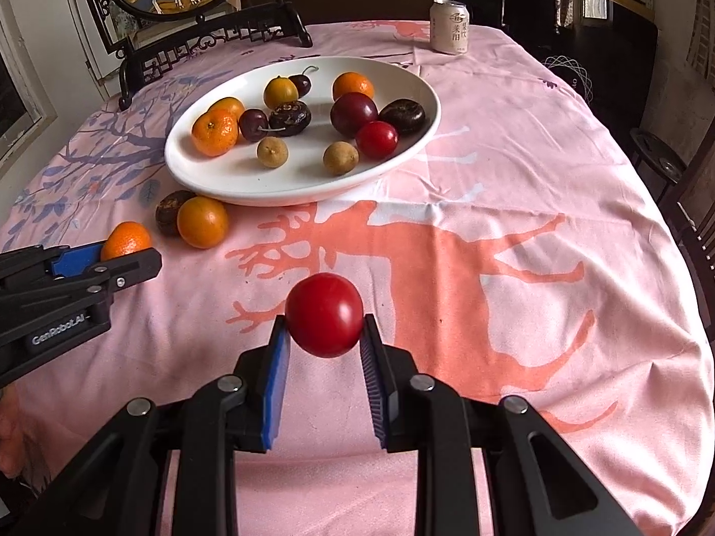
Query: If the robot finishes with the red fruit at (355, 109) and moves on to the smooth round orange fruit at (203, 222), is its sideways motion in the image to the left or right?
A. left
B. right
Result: A. left
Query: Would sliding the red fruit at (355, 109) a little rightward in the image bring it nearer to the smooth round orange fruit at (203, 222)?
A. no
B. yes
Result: A. no
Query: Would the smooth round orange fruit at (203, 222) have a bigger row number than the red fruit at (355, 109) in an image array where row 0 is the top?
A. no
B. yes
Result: B. yes
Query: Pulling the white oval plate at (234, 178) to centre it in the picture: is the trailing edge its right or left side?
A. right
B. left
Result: B. left
